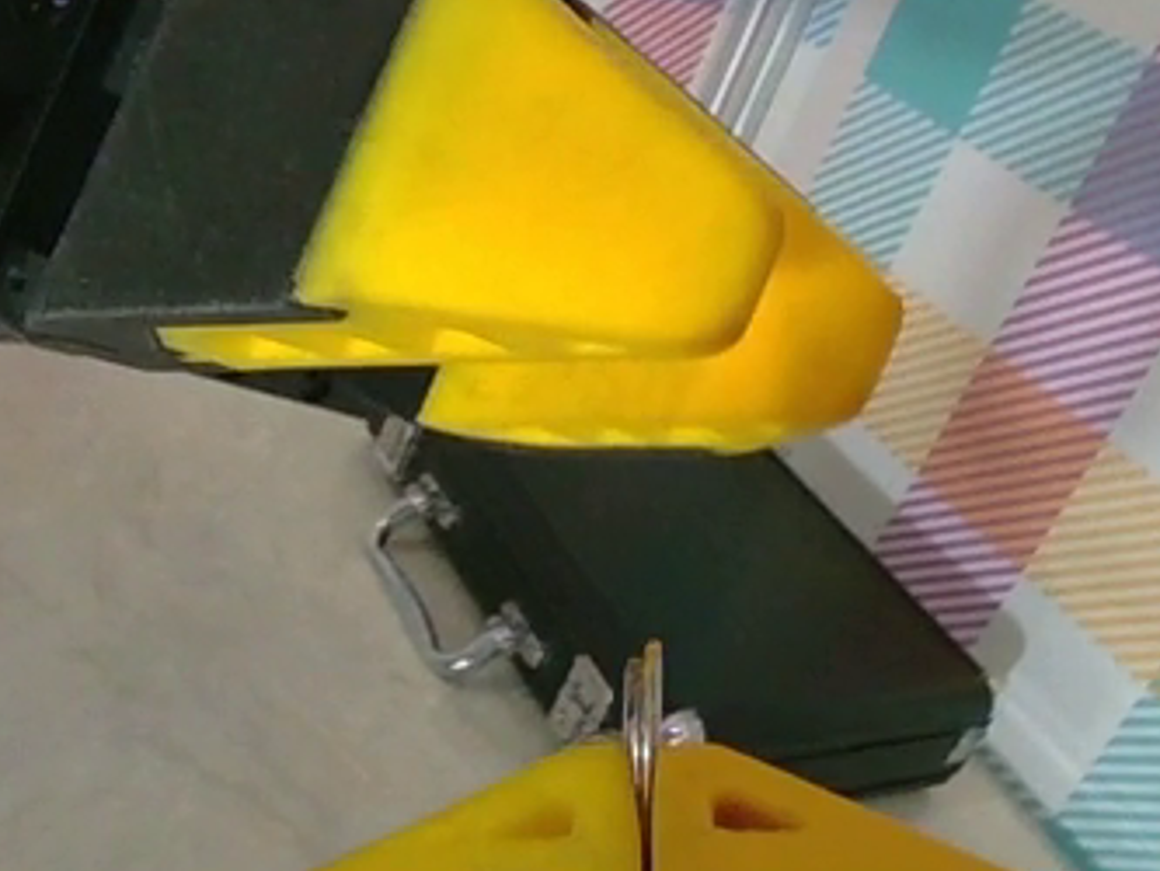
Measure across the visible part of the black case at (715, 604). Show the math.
True size ≈ 25.2 cm
Endpoints: (443, 550), (969, 655)
Size in the image = √((969 - 443)² + (655 - 550)²) = 536 px
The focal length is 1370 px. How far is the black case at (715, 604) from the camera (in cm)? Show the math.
Distance = focal length × true size / size in the image = 1370 × 25.2 / 536 = 64.4 cm
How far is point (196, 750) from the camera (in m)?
0.50
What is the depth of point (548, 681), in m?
0.58
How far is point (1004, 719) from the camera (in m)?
0.73
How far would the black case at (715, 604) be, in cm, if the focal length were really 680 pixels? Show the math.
Distance = focal length × true size / size in the image = 680 × 25.2 / 536 = 32.0 cm
